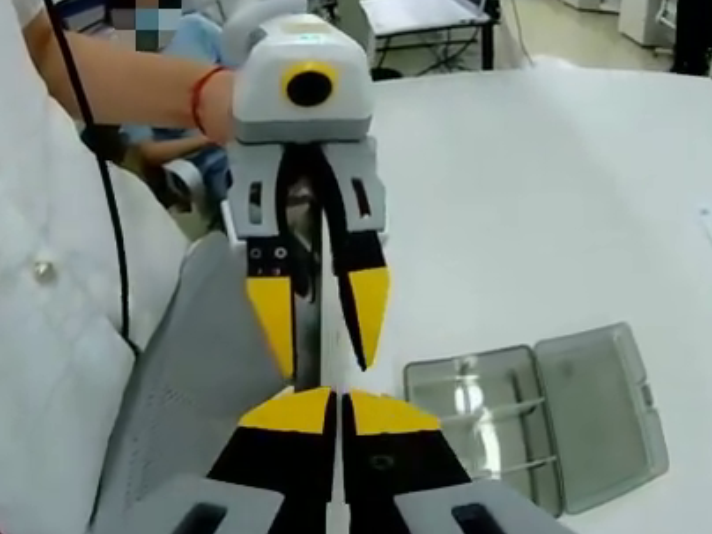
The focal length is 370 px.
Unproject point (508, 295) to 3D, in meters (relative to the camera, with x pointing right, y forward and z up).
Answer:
(0.166, 0.384, -0.034)

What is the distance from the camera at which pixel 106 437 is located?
181 mm

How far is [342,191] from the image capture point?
196mm

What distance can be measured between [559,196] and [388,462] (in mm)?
488

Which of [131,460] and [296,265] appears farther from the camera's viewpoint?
[131,460]

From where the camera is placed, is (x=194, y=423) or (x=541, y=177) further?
(x=541, y=177)

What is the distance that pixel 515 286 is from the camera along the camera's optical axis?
38.9 centimetres

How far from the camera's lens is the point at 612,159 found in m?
0.48

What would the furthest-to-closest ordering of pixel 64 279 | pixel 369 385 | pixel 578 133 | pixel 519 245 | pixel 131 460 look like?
pixel 578 133 > pixel 519 245 > pixel 369 385 > pixel 131 460 > pixel 64 279

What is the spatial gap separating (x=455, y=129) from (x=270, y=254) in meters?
0.51

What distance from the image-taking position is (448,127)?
1.914 feet

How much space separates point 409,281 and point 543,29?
3663 millimetres

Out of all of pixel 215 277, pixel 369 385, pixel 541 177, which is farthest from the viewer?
pixel 541 177

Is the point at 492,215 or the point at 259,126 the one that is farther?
the point at 492,215

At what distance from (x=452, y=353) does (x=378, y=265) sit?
0.678 ft

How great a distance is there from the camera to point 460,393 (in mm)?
327

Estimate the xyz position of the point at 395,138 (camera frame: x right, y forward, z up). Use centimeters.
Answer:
(6.6, 58.3, 21.0)

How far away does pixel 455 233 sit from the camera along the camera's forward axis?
44.5 centimetres

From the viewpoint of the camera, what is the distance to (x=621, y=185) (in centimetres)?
44.7

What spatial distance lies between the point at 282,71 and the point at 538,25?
3901 mm

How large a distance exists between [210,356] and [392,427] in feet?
0.78

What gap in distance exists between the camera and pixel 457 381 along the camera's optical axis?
336 millimetres

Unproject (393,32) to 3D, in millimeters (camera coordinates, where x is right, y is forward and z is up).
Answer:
(85, 665, 485)
